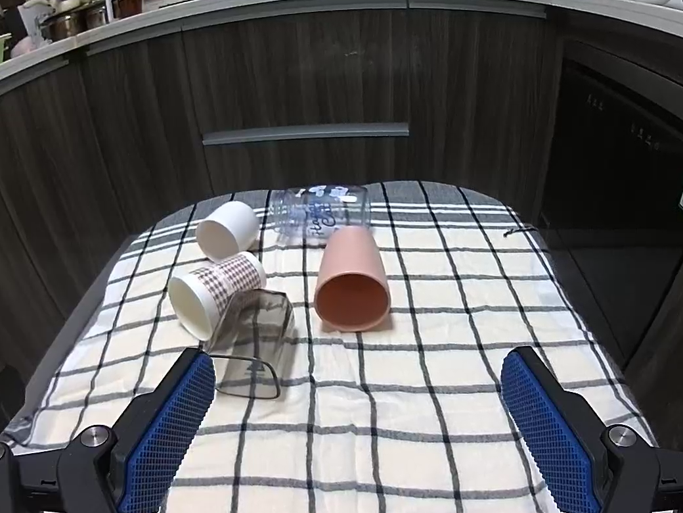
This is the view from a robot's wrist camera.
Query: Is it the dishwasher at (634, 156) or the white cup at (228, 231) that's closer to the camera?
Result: Of the dishwasher at (634, 156) and the white cup at (228, 231), the one in front from the camera's view is the white cup.
